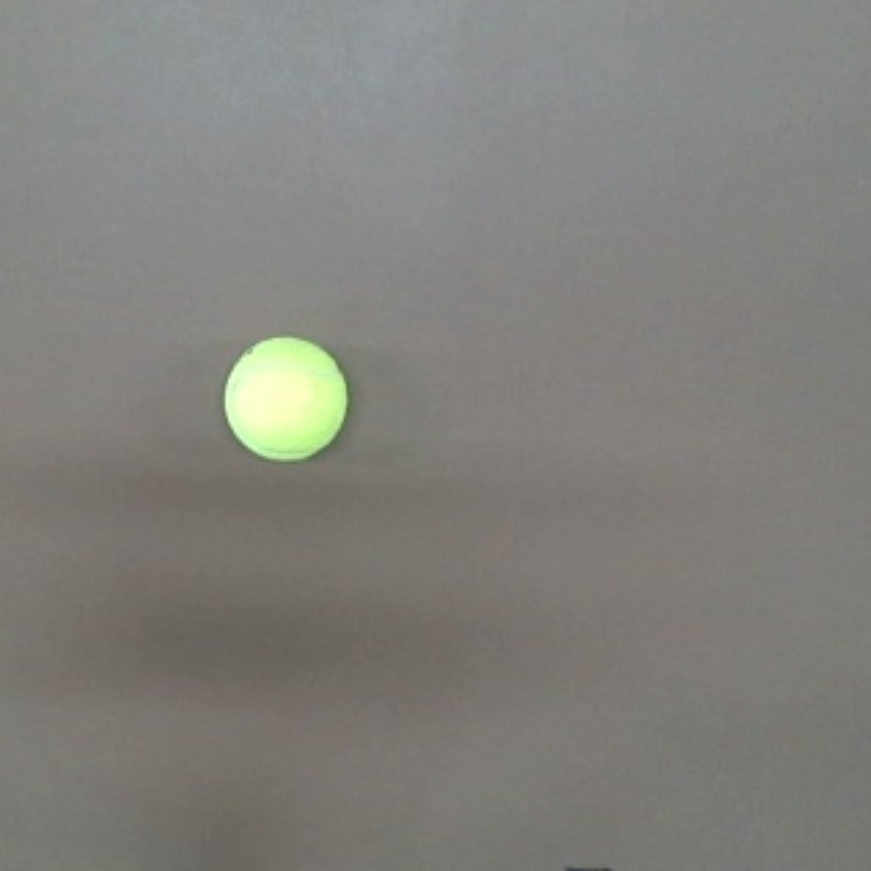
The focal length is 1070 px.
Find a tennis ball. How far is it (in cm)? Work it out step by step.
Location: (289, 388)
Edges: (226, 399), (347, 399)
Span in the image = 347 - 226 = 121 px
True span ≈ 6.4 cm
Distance from the camera = focal length · true span / span in the image = 1070 · 6.4 / 121 = 56.6 cm
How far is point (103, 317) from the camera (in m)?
0.59
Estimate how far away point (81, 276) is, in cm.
58.4
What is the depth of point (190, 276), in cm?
58.3
